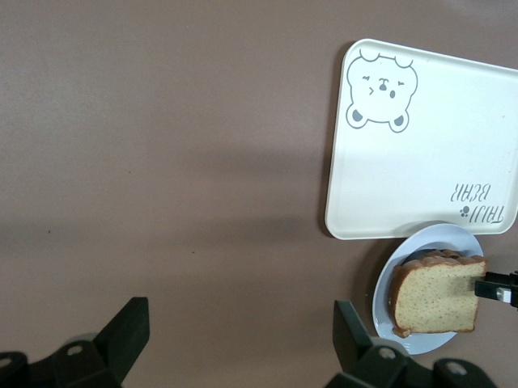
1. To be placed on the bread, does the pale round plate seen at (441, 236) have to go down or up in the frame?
down
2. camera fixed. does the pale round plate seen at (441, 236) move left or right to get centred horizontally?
left
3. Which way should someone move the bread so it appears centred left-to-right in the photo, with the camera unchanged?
left
